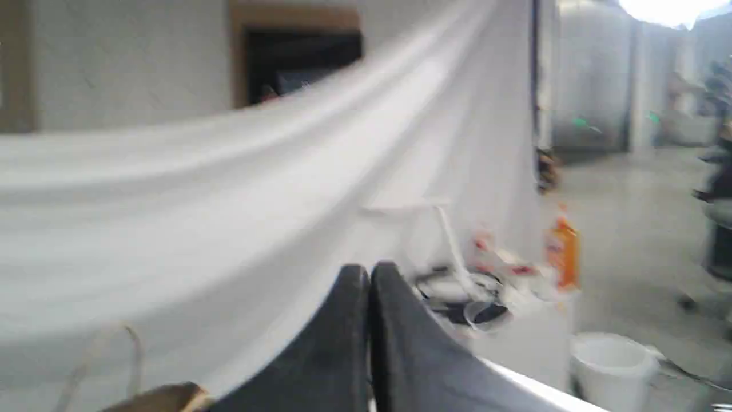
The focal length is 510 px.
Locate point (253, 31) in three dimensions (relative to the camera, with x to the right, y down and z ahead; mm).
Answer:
(-651, -881, 3147)

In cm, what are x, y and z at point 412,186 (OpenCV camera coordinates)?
(16.3, 3.4, 159.2)

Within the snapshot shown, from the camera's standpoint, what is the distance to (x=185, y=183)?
117.7 cm

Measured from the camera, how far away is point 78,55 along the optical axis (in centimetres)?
268.5

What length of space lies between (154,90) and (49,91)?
49.8cm

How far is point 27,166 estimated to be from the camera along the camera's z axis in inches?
40.20

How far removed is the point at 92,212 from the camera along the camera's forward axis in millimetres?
1087

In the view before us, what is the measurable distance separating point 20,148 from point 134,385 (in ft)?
1.782

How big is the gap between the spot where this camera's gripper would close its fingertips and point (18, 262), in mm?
1122

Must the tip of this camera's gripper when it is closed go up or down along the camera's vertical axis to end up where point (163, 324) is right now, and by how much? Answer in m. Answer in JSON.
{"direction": "down", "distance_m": 0.297}

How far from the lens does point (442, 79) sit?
163.0 centimetres

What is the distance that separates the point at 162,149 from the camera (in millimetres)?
1142

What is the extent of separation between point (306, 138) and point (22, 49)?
2.032 meters

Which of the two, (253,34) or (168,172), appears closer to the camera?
(168,172)

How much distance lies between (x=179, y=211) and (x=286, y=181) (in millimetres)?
272

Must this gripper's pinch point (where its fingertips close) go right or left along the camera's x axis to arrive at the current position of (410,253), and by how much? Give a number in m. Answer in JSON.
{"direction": "right", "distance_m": 0.154}

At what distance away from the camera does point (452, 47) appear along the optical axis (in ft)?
5.528

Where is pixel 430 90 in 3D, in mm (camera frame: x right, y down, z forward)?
(219, -263, 1591)

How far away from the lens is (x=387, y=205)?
5.048 feet

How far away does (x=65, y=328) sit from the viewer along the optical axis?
104.5 centimetres

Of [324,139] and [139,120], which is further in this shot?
[139,120]

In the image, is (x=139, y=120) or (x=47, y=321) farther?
(x=139, y=120)

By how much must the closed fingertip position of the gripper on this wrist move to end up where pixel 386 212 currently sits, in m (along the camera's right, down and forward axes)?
(0.076, 0.077, 1.402)

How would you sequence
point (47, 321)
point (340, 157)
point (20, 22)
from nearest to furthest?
point (47, 321) → point (340, 157) → point (20, 22)

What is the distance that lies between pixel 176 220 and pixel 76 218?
0.198 metres

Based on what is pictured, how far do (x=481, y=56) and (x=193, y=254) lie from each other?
117.1cm

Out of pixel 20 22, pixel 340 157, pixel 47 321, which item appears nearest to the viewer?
pixel 47 321
